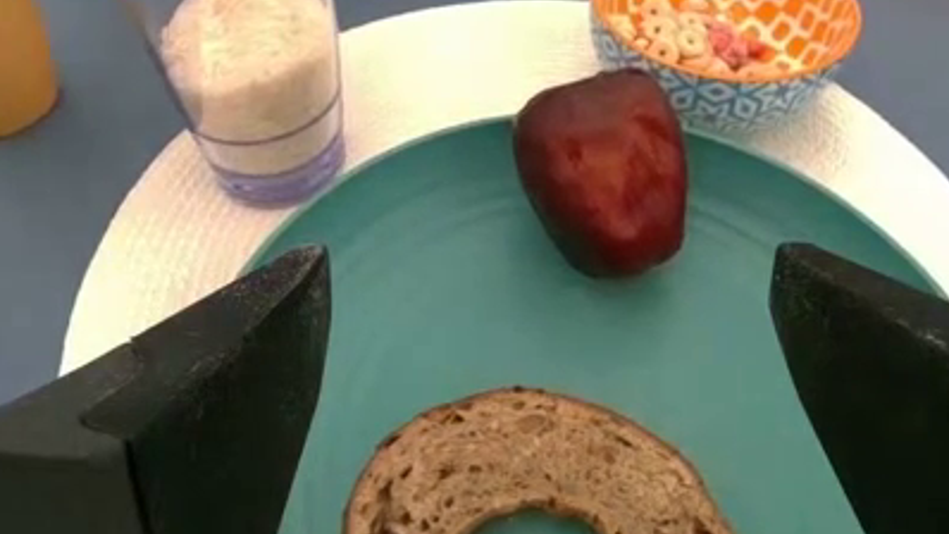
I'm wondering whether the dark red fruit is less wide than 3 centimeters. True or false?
False
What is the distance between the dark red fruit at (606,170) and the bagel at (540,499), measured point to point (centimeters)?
10.7 centimeters
